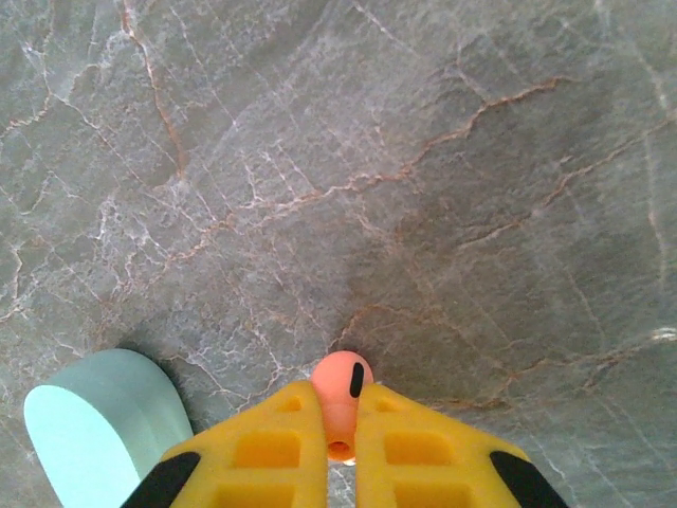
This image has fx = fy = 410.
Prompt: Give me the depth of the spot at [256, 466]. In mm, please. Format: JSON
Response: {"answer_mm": 72}

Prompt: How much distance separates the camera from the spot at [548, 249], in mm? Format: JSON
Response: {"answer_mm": 76}

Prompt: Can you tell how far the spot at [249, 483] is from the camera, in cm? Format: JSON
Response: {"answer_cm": 6}

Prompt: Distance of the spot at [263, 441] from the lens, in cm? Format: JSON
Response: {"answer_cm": 7}

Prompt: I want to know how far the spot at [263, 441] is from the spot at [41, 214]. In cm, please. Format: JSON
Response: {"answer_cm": 10}

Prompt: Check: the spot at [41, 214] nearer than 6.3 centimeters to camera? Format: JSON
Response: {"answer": false}

